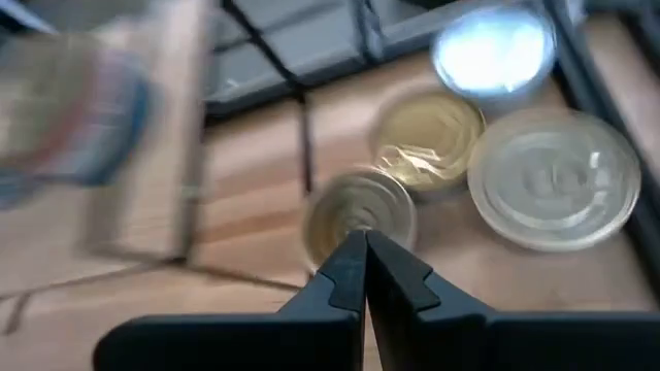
Input: From the camera's point of view, which is nearer: the surface at (x=299, y=169) or the surface at (x=48, y=227)?
Output: surface at (x=48, y=227)
Input: What's the distance to the surface at (x=446, y=38) from the camera position (cm)? Number only.
Output: 26.6
Input: Estimate the camera's range to the surface at (x=213, y=248). Measure in cm. Number only.
Output: 32.9
